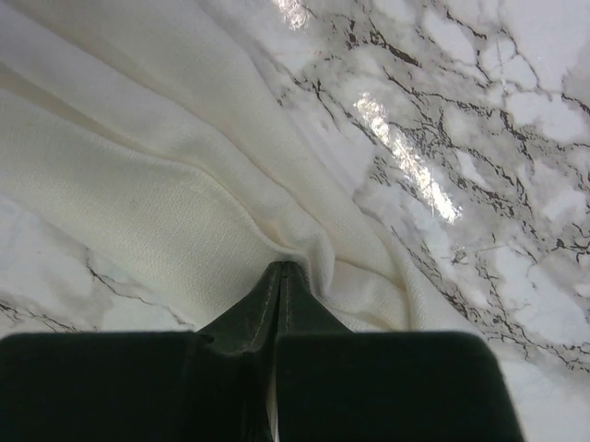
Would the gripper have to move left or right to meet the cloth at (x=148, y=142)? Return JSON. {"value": "left"}
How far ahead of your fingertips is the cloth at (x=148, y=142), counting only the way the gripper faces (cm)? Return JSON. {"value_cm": 2.5}
